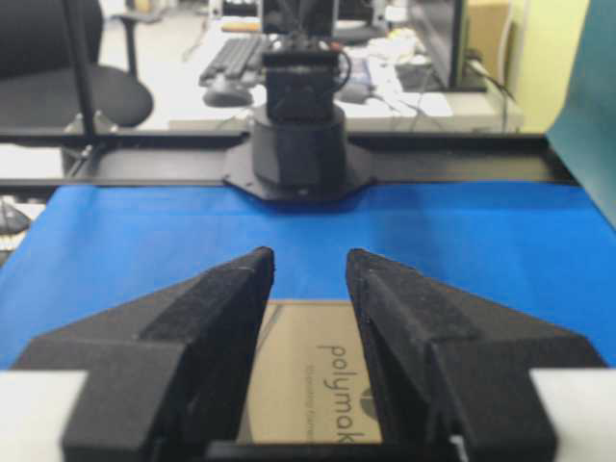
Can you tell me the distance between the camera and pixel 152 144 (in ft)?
1.939

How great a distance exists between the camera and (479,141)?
0.573m

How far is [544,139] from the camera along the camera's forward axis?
576 mm

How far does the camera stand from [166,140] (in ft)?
1.931
